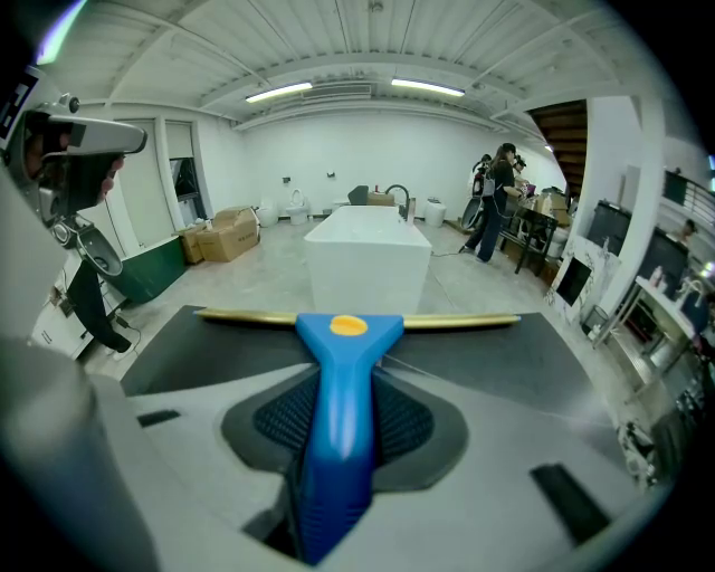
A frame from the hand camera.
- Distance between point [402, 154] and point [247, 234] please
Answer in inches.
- 138.6 in
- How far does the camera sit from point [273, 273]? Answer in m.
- 1.859 m
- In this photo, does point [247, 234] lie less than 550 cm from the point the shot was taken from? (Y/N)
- Y
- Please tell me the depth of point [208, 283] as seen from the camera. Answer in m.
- 1.699 m
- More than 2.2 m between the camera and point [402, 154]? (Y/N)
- Y
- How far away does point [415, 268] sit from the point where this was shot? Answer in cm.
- 93.5 cm
